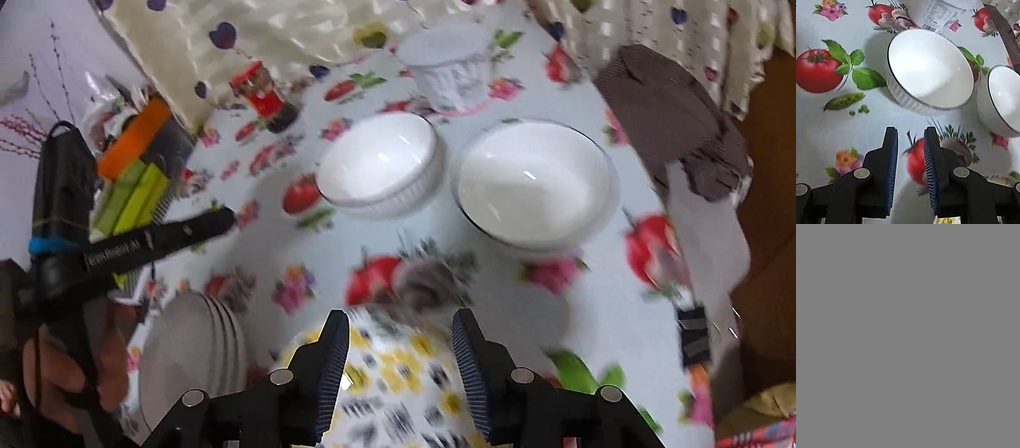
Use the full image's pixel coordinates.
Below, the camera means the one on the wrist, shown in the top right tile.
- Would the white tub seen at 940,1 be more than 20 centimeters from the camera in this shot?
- Yep.
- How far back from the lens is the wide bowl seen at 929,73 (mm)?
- 298 millimeters.
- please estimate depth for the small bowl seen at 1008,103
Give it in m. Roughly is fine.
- 0.34 meters.
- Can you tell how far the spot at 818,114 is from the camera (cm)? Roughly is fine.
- 22 centimeters.
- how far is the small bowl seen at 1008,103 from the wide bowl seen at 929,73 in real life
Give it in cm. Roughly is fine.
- 16 centimeters.
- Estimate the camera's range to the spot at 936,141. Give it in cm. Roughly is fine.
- 11 centimeters.
